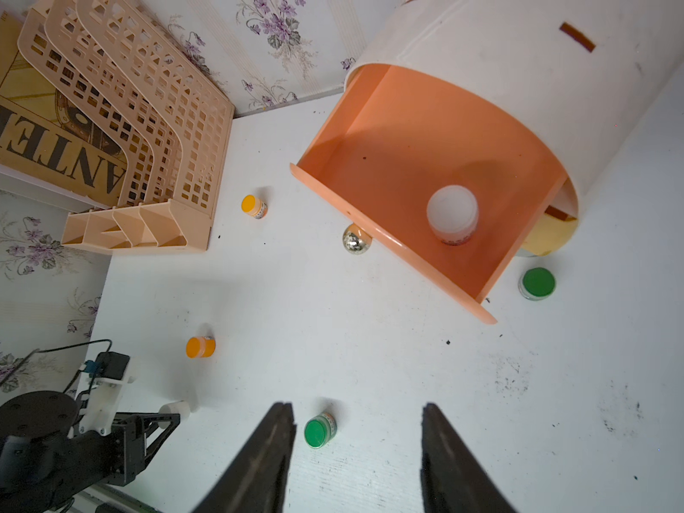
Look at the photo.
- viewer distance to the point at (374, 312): 414 mm
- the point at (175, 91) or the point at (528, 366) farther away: the point at (175, 91)
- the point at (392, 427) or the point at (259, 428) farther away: the point at (392, 427)
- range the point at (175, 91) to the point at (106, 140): 179 mm
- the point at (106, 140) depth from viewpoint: 573 mm
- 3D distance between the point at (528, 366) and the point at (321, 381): 268 mm
